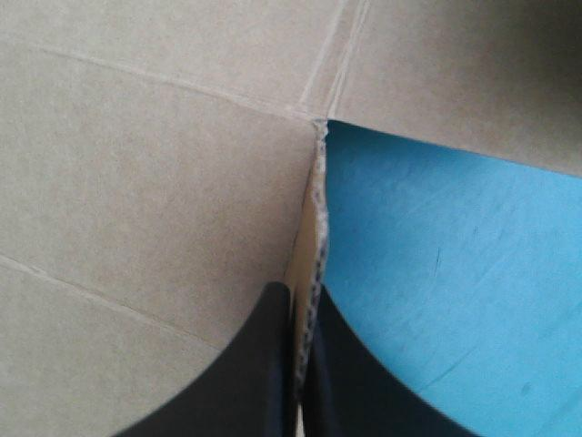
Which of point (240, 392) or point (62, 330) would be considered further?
point (62, 330)

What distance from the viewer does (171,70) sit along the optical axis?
237 mm

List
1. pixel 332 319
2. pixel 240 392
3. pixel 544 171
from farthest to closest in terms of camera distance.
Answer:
pixel 544 171
pixel 332 319
pixel 240 392

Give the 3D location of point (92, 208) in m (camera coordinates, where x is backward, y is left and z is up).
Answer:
(-0.247, 0.108, -0.006)

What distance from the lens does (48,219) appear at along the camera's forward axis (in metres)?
0.250

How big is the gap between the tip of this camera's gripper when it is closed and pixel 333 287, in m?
0.119

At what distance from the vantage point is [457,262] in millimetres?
230

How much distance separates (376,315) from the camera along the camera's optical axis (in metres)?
0.236

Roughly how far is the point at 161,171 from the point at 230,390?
18.5cm

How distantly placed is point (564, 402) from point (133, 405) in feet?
0.743

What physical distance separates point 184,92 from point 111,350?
0.480 feet

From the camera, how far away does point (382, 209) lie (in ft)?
0.764

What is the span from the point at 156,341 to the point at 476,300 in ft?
0.558

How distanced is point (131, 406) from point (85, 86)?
0.176m

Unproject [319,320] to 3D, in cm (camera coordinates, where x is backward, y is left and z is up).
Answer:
(-9.6, -0.6, -2.6)

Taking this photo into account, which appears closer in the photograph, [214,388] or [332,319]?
[214,388]

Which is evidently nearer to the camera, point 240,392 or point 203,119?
point 240,392

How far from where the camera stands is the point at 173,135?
0.784 ft

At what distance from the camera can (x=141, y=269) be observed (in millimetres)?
245

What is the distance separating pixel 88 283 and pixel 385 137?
17.9 centimetres

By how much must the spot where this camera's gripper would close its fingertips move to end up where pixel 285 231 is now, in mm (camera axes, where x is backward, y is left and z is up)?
(-110, 3, 14)

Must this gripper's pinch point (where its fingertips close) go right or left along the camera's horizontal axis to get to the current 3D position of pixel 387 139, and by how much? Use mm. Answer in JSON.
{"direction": "right", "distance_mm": 49}

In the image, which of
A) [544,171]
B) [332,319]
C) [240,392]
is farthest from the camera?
[544,171]

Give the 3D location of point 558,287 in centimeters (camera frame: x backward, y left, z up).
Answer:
(-22.6, -13.4, -4.5)

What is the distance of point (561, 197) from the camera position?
222 millimetres

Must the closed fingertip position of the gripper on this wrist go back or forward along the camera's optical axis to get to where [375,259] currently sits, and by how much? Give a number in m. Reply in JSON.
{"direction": "forward", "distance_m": 0.113}

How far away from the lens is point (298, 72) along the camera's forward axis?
0.228 m
